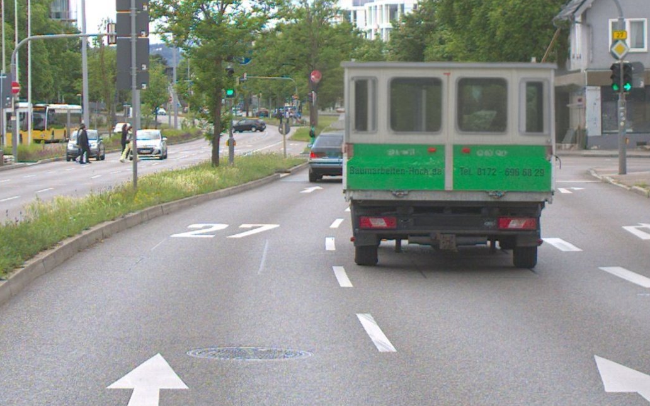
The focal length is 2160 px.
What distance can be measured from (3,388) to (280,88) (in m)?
46.5

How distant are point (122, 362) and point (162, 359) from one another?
0.44 m

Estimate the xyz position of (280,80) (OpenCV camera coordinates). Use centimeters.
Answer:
(-120, -330, 5873)

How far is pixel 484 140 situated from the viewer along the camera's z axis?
22.1 metres

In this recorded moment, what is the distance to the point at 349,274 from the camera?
22453 millimetres

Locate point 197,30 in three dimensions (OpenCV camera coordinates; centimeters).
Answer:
(-336, -453, 5679)

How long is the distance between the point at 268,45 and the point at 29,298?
4436 centimetres

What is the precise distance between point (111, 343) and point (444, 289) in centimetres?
588

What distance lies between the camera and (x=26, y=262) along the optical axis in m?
20.0

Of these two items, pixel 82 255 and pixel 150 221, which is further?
pixel 150 221

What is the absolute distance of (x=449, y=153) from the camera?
71.9ft

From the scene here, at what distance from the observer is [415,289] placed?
20513mm

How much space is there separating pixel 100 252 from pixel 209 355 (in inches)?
440

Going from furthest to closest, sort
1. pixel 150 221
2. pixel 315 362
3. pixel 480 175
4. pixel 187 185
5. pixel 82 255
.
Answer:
pixel 187 185, pixel 150 221, pixel 82 255, pixel 480 175, pixel 315 362

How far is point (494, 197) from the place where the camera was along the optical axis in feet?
72.2

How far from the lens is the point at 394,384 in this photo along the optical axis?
13.1 metres

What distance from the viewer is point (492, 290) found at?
20625mm

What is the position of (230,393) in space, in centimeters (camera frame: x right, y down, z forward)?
(-55, 110, 1255)

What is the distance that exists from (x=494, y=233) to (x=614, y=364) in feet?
26.9

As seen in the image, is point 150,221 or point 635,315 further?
point 150,221

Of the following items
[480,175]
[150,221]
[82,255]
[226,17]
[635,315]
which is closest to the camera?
[635,315]

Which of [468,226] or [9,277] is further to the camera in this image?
[468,226]

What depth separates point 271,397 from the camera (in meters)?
12.3
